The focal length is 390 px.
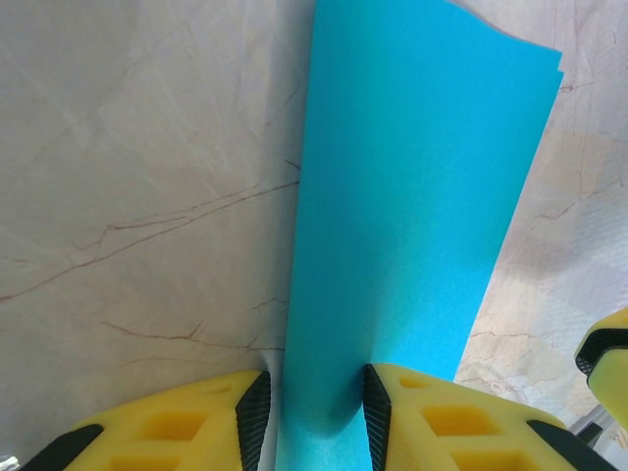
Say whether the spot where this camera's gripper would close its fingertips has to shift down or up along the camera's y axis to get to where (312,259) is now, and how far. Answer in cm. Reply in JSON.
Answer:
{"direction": "up", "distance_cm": 3.0}

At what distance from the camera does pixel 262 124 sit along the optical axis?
0.066 metres

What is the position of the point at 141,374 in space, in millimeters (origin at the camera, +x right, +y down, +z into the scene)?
(-31, 26, 72)

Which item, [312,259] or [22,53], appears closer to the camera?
[22,53]

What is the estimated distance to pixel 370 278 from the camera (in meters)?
0.093

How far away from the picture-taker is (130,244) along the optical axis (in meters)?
0.061

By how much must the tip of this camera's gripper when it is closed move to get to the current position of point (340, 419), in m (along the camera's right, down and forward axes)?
(0.008, 0.015, 0.012)

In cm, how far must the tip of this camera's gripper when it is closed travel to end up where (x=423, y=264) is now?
4.3

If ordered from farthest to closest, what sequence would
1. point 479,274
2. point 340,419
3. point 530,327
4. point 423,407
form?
1. point 530,327
2. point 479,274
3. point 340,419
4. point 423,407

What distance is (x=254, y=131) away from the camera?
6.6cm

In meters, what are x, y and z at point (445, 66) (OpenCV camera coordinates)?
(0.029, -0.037, 0.082)

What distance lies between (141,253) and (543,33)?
0.111 meters

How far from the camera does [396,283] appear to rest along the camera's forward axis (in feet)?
0.333

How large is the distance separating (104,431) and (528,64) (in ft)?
0.405

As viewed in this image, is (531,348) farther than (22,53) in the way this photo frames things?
Yes

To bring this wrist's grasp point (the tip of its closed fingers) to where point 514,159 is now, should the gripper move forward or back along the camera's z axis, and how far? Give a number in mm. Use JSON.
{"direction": "forward", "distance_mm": 21}

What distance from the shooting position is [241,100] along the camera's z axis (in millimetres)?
62

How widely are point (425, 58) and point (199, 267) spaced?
61 mm

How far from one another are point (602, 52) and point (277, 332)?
13.2 centimetres

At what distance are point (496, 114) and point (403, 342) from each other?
69mm

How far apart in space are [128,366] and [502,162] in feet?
0.353

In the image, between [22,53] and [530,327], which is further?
[530,327]

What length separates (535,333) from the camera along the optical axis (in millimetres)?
191

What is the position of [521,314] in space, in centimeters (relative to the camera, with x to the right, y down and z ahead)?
(9.5, 3.5, 17.0)

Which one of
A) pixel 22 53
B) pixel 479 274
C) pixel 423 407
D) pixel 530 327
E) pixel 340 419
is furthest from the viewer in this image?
pixel 530 327

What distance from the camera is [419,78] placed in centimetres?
7.9

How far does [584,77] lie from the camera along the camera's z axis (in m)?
0.119
